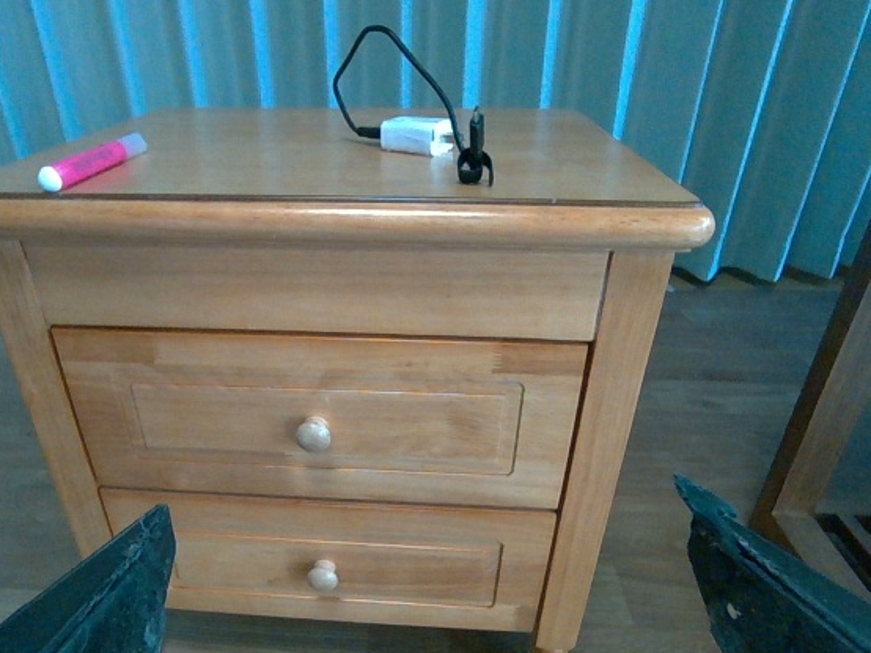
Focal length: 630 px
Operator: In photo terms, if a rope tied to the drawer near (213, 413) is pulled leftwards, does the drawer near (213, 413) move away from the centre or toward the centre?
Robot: away from the centre
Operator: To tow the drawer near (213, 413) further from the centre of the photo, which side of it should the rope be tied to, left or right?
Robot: left
